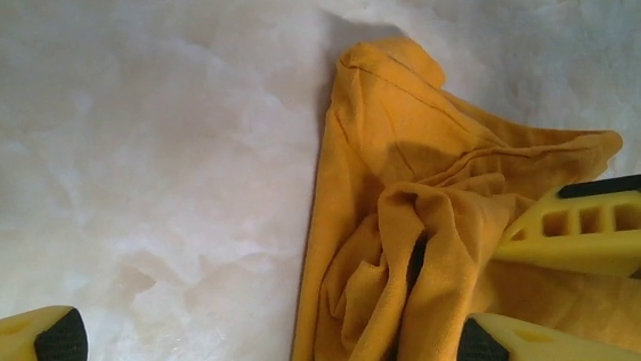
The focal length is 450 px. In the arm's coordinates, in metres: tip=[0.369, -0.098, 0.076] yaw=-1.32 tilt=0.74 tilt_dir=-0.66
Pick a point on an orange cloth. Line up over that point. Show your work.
Orange cloth: pixel (421, 169)
Where the gripper would land: (160, 271)
Gap right in the image ≈ 0.114 m
Gap up in the image ≈ 0.032 m
Image right, in the arm's axes = (cos(yaw), sin(yaw)) = (cos(-1.32), sin(-1.32)) = (0.248, -0.969)
Image up, in the arm's axes = (-sin(yaw), cos(yaw)) = (0.969, 0.248)
Move = gap right × image right + gap up × image up = 0.114 × (0.248, -0.969) + 0.032 × (0.969, 0.248) = (0.059, -0.103) m
Goal = tip + move = (0.369, -0.098) + (0.059, -0.103) = (0.428, -0.201) m
Length of the move = √(0.059² + (-0.103)²) = 0.119 m
Lined up before the move (within 0.02 m)? 0.119 ≥ 0.02, so no
